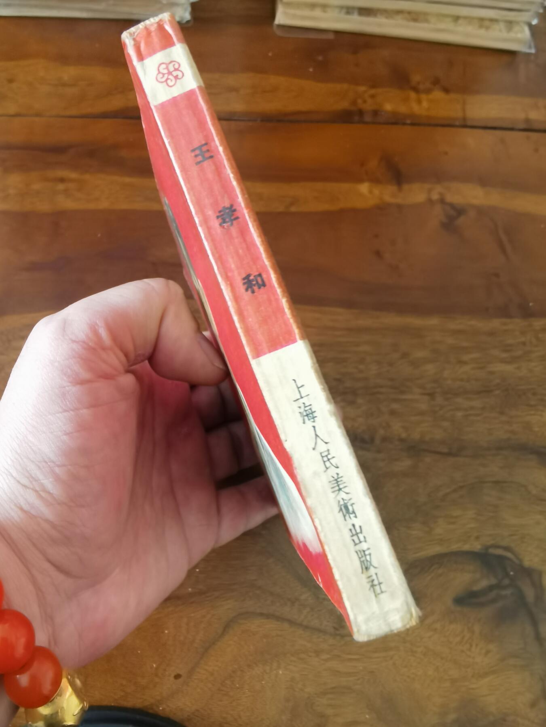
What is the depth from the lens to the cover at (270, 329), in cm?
15.3
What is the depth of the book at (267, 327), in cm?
15.3
